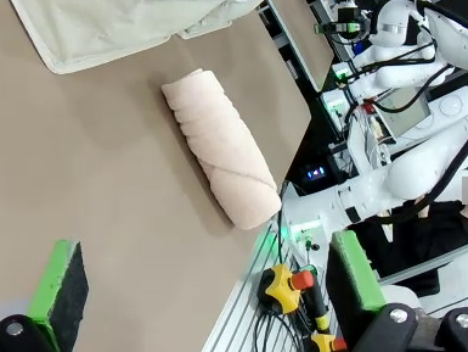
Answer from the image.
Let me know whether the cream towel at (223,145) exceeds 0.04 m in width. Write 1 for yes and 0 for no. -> 1
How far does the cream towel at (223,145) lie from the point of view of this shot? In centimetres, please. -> Roughly 54.4 cm
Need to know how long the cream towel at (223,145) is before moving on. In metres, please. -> Roughly 0.208 m
